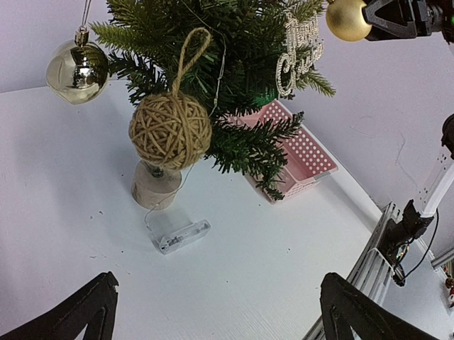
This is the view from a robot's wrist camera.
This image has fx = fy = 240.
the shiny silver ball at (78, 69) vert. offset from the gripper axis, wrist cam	up by 89 mm
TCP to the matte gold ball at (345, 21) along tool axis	195 mm
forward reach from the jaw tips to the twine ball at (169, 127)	74 mm
